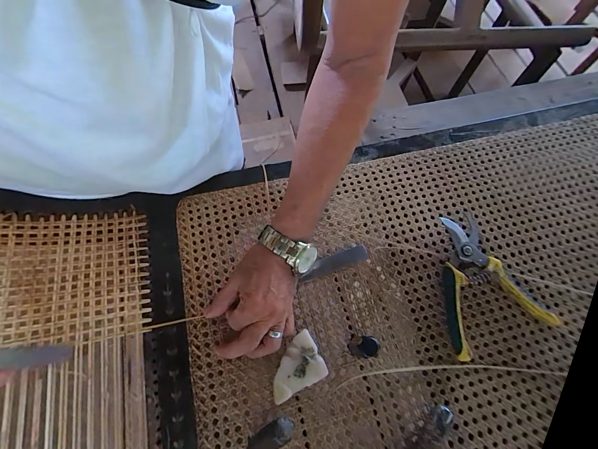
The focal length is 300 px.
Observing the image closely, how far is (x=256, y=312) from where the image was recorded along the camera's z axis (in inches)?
13.36

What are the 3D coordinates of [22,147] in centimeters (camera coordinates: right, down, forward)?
(-22.1, -6.2, 23.8)

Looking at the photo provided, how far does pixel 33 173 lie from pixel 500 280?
551mm

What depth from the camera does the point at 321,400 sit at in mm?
364

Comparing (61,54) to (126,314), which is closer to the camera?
(61,54)

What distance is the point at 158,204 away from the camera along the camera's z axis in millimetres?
453

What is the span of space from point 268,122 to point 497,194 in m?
1.197

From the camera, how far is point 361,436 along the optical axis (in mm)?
352

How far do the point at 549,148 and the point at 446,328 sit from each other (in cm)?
38.4

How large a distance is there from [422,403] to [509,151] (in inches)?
16.08

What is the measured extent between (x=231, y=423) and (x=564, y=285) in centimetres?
47.4

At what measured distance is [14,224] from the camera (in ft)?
1.250

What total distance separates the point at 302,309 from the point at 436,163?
31.1 centimetres

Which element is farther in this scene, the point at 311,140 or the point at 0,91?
the point at 311,140

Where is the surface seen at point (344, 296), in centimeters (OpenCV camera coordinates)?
(6.2, 9.8, 40.5)

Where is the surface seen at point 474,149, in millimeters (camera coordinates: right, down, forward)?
(288, -122, 488)

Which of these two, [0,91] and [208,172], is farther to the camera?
[208,172]

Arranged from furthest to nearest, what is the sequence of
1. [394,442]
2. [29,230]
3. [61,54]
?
[29,230], [394,442], [61,54]

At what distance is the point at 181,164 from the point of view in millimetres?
349

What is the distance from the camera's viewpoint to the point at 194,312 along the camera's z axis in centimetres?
39.7

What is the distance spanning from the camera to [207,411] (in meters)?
0.359

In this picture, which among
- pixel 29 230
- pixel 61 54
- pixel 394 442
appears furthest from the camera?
pixel 29 230

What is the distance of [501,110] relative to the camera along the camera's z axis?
0.718 metres
